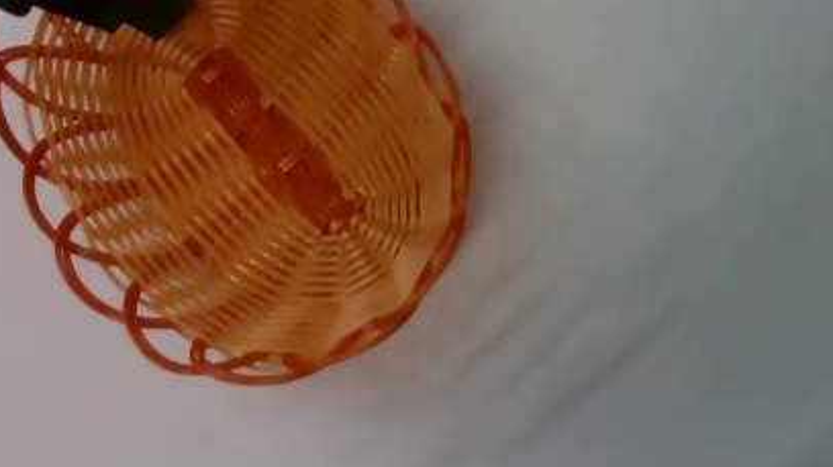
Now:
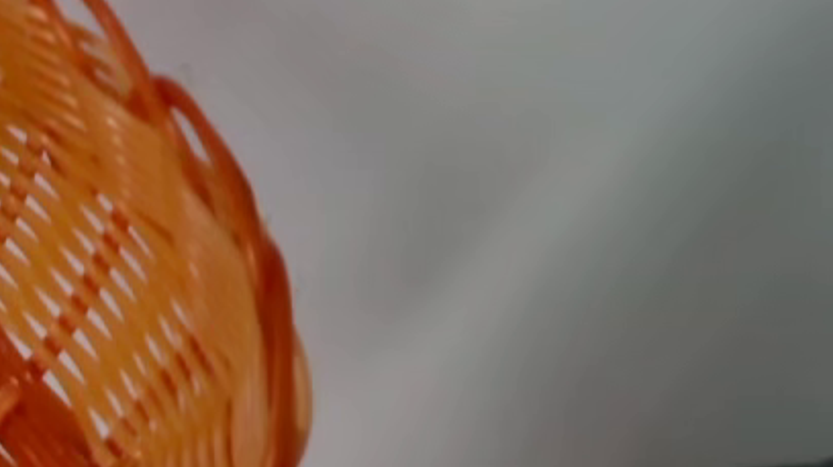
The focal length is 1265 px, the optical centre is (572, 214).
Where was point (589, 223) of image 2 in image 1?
[727, 275]
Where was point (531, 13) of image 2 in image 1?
[693, 66]
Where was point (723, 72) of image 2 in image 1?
out of view
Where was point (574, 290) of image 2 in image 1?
[706, 338]
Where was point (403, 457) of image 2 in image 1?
out of view
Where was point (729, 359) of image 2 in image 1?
out of view
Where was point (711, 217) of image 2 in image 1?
out of view
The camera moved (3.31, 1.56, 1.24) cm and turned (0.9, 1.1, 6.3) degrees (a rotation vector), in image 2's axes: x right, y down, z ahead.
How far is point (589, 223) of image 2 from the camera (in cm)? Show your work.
Match in image 1: (727, 275)
Lens distortion: small
Corrected for the turn = (727, 275) rotated by (-0.9, -1.1, -6.3) degrees = (709, 279)
Parallax in x = 709 − 589 = 120 px
Pixels from centre = 709 − 572 = 137 px
Depth = (focal length × move right − pixels from centre × move ahead) / parallax = (1265 × 3.31 − 137 × 1.24) / 120 = (4187.15 − 169.88) / 120 = 4017.27 / 120 = 33.5 cm
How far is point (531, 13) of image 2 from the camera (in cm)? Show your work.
Match in image 1: (693, 66)
Lens distortion: small
Corrected for the turn = (693, 66) rotated by (-0.9, -1.1, -6.3) degrees = (653, 75)
Parallax in x = 653 − 531 = 122 px
Pixels from centre = 653 − 572 = 81 px
Depth = (focal length × move right − pixels from centre × move ahead) / parallax = (1265 × 3.31 − 81 × 1.24) / 122 = (4187.15 − 100.44) / 122 = 4086.71 / 122 = 33.5 cm
